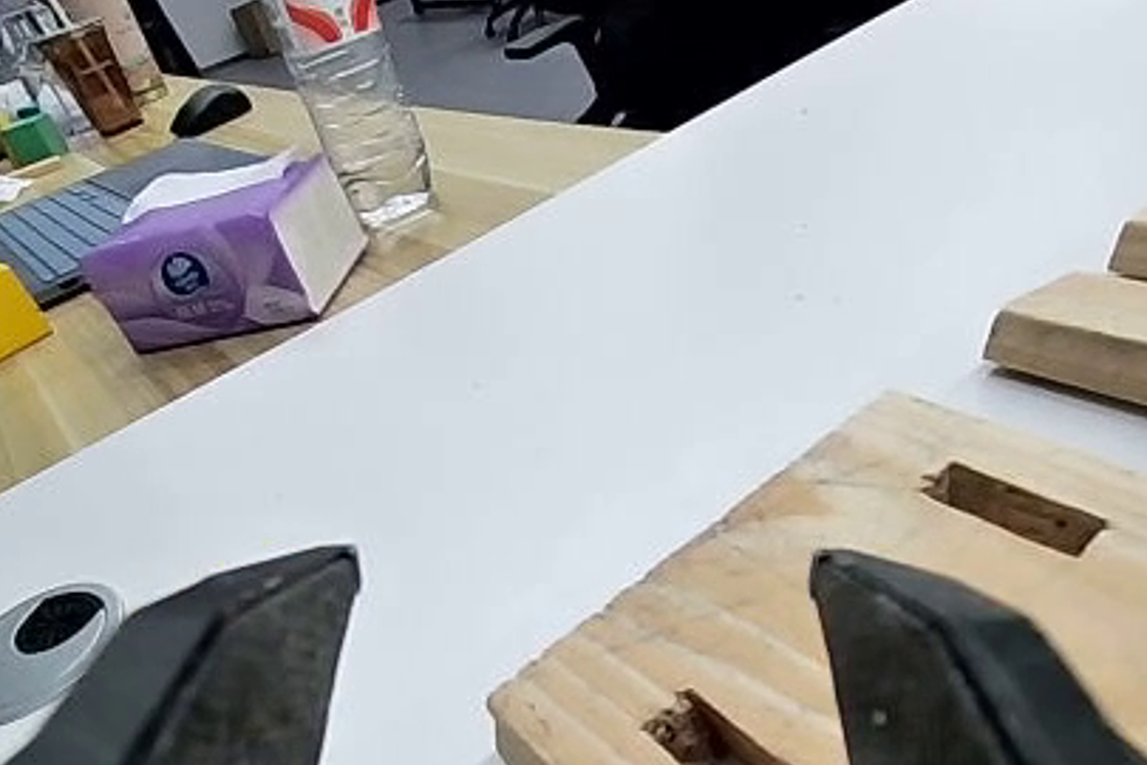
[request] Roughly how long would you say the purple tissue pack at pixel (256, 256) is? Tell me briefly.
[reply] Approximately 5.6 in.
